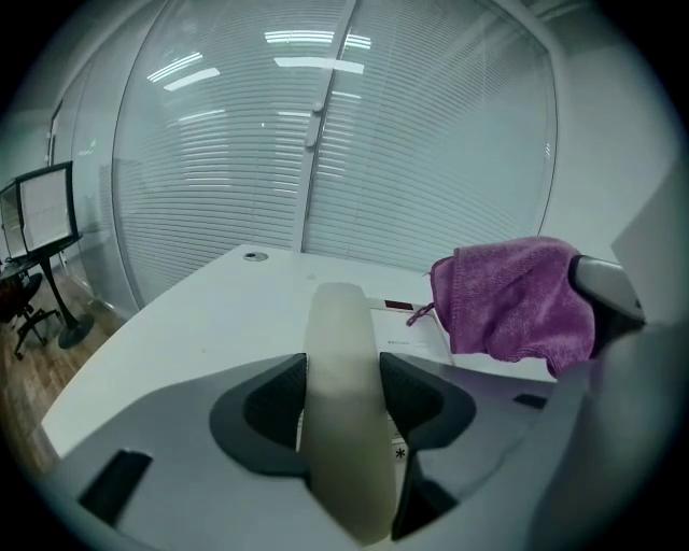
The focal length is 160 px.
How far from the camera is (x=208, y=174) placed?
0.401 meters

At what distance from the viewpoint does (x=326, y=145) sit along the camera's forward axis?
0.408 meters

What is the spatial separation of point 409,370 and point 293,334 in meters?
0.183

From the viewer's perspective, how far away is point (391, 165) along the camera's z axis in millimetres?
439

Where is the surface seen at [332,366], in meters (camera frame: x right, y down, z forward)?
(-0.007, 0.055, 0.089)

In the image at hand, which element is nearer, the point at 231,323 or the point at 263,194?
the point at 231,323

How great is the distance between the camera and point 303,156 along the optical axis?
15.64 inches

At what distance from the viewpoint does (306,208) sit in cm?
46.9

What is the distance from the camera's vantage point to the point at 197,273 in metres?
0.289

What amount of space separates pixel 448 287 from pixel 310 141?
491mm

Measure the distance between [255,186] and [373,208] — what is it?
37.6 centimetres

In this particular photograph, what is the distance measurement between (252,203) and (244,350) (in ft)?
1.512

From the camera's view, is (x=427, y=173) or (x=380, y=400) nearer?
(x=380, y=400)

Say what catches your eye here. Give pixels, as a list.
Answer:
- handset (339,322)

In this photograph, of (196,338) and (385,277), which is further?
(385,277)

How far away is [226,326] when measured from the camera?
194 mm

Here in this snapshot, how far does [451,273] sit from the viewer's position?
0.119 m

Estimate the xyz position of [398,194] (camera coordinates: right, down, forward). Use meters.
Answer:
(0.176, -0.256, 0.479)
